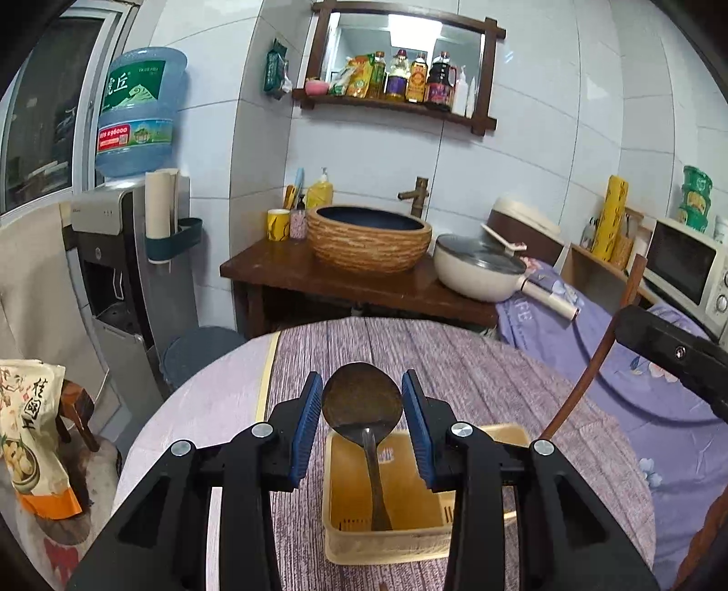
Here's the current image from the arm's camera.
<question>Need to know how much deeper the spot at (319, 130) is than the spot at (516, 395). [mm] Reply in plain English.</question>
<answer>514 millimeters.</answer>
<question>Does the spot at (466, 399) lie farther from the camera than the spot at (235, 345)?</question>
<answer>No.</answer>
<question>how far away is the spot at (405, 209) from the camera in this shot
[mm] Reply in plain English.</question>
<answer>Somewhere near 1045 millimeters.</answer>
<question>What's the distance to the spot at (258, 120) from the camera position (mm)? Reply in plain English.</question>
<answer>About 697 millimeters from the camera.</answer>
